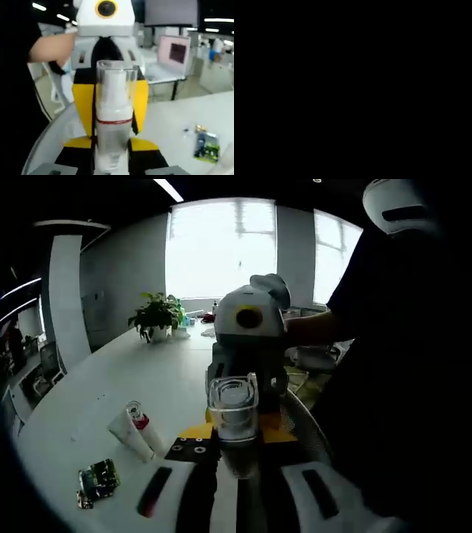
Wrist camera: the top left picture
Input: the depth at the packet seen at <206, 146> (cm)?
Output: About 32.8 centimetres.
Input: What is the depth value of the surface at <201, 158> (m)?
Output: It's 0.288 metres away.
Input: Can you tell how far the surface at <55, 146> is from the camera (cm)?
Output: Roughly 20.6 centimetres from the viewpoint.
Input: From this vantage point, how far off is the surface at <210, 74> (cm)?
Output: 222.2 centimetres, roughly.
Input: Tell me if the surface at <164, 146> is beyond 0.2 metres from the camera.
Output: Yes
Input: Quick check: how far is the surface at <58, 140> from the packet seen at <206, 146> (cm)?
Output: It's about 48.5 centimetres.
